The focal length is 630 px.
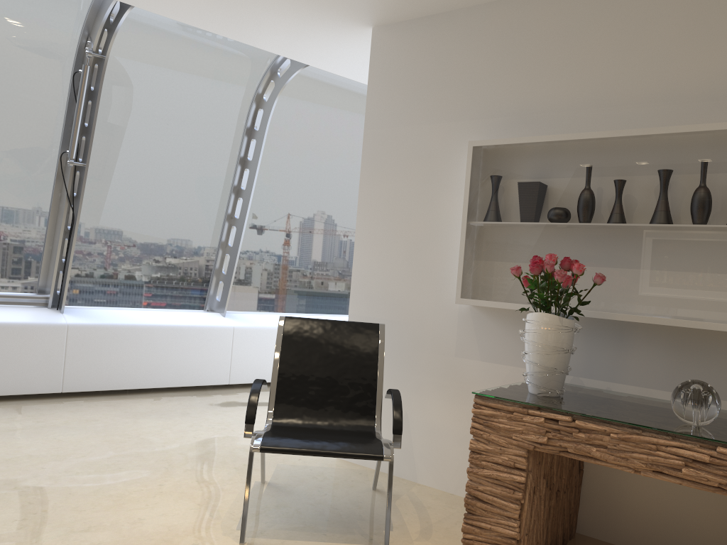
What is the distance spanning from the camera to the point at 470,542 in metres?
2.76

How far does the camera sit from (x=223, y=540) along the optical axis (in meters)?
2.80

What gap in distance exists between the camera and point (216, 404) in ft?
18.1

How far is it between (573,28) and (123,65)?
3.72 meters

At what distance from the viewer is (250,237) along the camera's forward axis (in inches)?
261

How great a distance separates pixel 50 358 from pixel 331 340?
286cm

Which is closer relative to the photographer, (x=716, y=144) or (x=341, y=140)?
(x=716, y=144)

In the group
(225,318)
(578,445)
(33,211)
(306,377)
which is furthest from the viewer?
(225,318)

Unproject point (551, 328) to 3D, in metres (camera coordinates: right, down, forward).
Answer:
(0.84, 0.25, 2.80)

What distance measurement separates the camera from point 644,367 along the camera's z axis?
309 centimetres

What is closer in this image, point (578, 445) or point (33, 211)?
point (578, 445)

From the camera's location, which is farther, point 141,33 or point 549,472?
point 141,33

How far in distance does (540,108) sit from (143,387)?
13.7ft

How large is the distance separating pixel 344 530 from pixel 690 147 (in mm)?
2407

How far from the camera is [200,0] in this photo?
13.2ft

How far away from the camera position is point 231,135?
241 inches

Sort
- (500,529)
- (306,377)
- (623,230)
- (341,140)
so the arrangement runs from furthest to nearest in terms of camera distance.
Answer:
(341,140), (306,377), (623,230), (500,529)

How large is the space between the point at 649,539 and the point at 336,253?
4.90 metres

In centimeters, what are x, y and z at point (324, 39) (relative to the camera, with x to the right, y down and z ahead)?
(-28, -168, 452)

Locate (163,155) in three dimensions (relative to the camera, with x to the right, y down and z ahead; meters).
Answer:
(-1.84, -1.08, 5.79)

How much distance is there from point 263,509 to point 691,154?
2.67m

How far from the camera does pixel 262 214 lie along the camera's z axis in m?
6.61

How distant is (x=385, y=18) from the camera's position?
13.4 feet
